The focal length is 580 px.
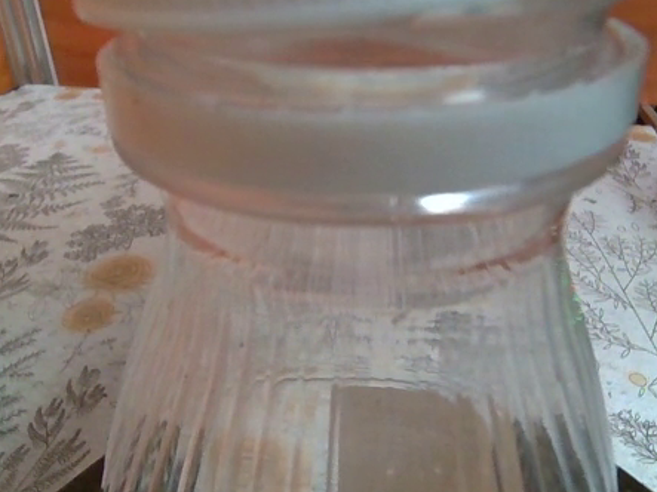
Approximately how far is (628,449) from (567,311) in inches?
3.60

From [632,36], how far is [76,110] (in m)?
0.580

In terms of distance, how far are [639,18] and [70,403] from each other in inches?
24.24

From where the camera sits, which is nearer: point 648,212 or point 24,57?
point 648,212

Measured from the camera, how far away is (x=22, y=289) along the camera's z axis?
0.340 meters

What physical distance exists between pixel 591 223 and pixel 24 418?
0.364 metres

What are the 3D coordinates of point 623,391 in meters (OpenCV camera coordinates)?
(0.138, 0.068, 0.266)

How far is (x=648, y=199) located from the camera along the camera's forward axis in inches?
17.12

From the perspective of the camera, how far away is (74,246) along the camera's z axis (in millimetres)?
380

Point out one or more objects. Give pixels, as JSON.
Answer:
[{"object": "clear ribbed bottle", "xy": [355, 400]}]

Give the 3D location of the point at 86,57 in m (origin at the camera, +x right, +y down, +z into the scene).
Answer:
(-0.305, -0.238, 0.732)

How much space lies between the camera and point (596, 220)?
0.408 meters

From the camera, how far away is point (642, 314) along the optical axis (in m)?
0.315

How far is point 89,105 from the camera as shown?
2.055 ft

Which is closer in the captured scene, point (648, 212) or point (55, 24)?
point (648, 212)

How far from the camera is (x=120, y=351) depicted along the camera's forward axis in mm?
292

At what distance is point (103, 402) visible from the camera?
0.865ft
